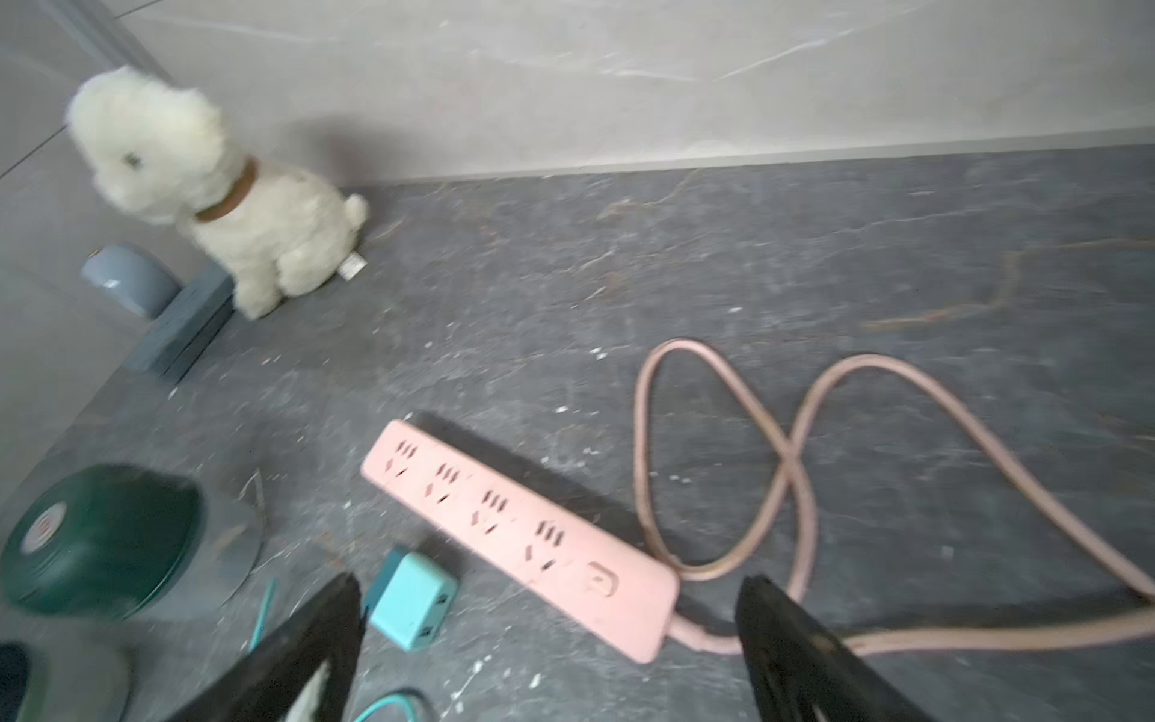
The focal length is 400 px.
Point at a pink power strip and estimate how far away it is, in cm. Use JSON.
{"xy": [583, 570], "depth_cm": 22.7}
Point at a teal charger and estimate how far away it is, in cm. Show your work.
Position in the image: (411, 595)
Edges: (374, 582), (444, 618)
Apparent span = √((444 - 374)² + (618 - 582)²) = 79 px
Actual span ≈ 5.3 cm
Depth = focal length · actual span / apparent span = 400 · 5.3 / 79 = 26.8 cm
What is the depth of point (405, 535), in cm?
29.9
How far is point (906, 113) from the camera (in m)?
0.335
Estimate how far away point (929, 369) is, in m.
0.255
